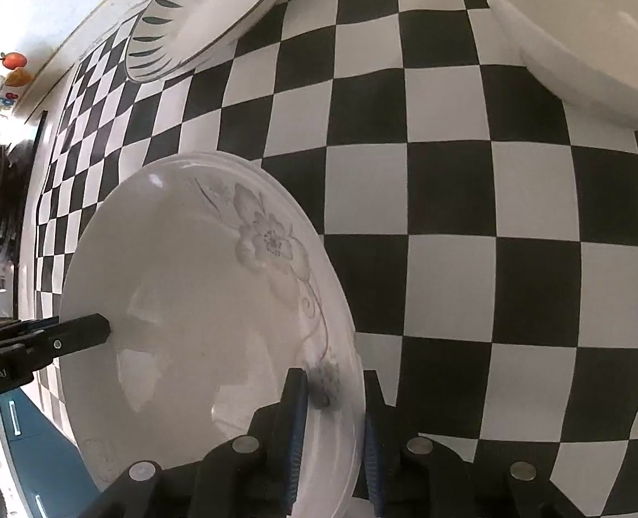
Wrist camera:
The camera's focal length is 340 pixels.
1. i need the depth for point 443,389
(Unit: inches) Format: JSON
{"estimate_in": 5.4}
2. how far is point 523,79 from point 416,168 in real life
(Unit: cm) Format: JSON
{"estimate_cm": 7.8}
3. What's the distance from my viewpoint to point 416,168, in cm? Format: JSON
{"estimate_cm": 15.2}
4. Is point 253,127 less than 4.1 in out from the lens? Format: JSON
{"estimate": false}
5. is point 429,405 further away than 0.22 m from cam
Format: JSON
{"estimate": false}
